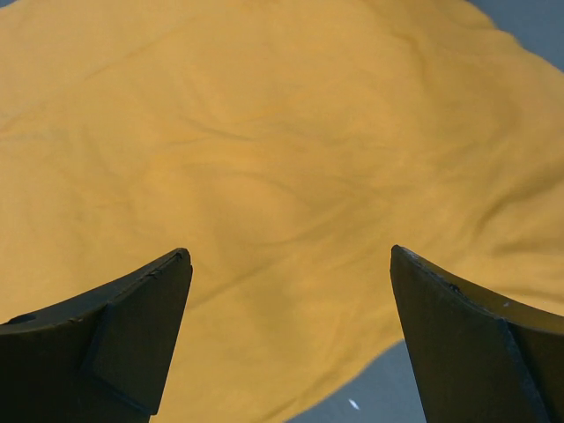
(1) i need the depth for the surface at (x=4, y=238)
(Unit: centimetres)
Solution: 28.7cm.
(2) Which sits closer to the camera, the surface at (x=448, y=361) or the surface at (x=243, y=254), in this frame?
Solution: The surface at (x=448, y=361).
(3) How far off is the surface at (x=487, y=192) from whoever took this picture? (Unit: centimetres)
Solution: 27.8cm.
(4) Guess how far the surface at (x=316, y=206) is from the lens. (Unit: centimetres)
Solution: 28.2cm.
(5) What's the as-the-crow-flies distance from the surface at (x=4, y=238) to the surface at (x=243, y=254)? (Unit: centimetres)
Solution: 20.4cm.
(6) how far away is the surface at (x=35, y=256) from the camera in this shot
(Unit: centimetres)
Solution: 28.4cm.
